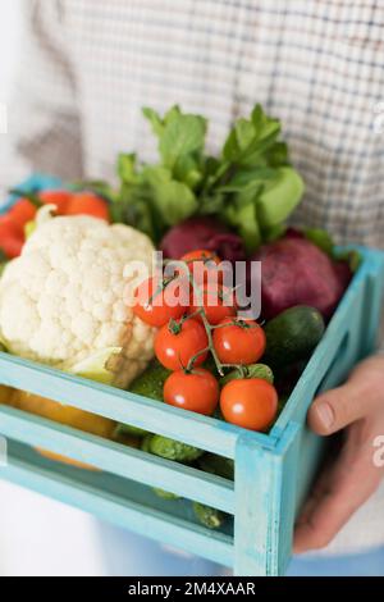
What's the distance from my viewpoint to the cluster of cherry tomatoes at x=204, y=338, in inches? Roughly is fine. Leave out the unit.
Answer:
26
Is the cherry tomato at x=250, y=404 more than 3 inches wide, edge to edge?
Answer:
nope
